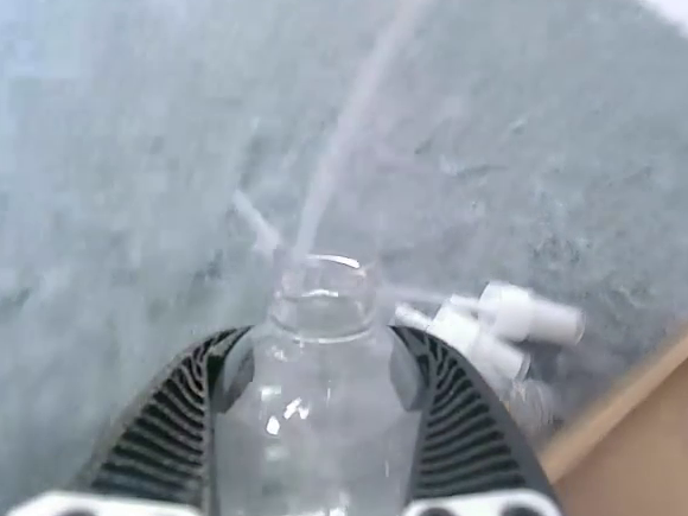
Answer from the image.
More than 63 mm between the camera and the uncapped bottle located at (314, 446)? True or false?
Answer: True.
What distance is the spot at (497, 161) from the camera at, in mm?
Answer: Approx. 285 mm.
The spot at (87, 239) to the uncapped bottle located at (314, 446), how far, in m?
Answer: Approx. 0.179 m.
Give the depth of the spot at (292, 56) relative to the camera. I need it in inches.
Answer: Approx. 12.2 in.
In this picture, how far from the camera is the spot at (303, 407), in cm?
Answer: Approx. 11.1 cm.
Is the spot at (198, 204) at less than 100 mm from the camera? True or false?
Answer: False.
